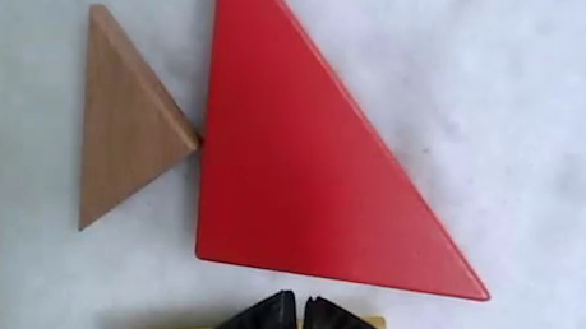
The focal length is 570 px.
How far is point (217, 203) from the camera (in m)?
0.120
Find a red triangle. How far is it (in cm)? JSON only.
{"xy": [307, 194], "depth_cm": 11.9}
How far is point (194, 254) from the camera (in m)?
0.133
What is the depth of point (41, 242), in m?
0.134
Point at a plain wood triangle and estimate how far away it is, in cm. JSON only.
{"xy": [137, 130], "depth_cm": 11.6}
